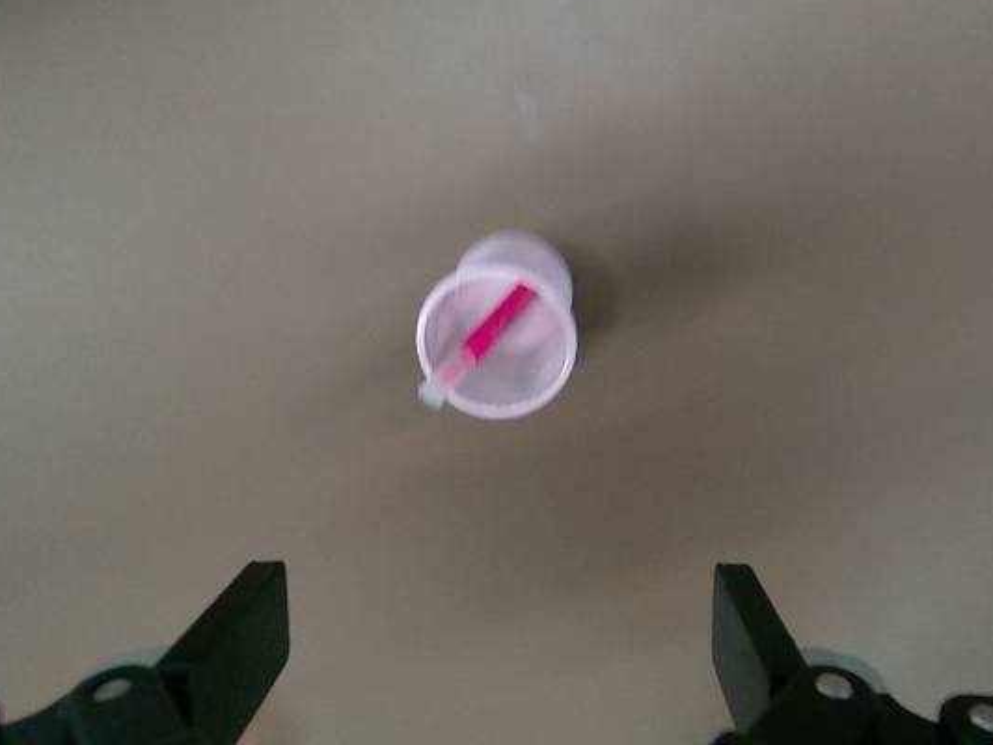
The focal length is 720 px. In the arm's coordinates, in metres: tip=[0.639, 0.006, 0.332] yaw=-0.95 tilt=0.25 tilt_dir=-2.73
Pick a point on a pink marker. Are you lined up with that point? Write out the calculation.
Pink marker: at (435, 390)
Spot straight below the gripper: (559, 233)
Offset right in the picture ~ -0.068 m
Offset up in the picture ~ -0.064 m
Picture right, in the arm's axes = (cos(yaw), sin(yaw)) = (cos(-0.95), sin(-0.95)) = (0.582, -0.813)
Picture up, in the arm's axes = (-sin(yaw), cos(yaw)) = (0.813, 0.582)
Move = offset right * picture right + offset up * picture up = -0.068 * (0.582, -0.813) + (-0.064) * (0.813, 0.582) = (-0.092, 0.018) m
Target = tip + move = (0.639, 0.006) + (-0.092, 0.018) = (0.547, 0.024) m
Length of the move = sqrt((-0.092)**2 + 0.018**2) = 0.094 m
Lined up (within 0.02 m)? 0.094 >= 0.02, so no
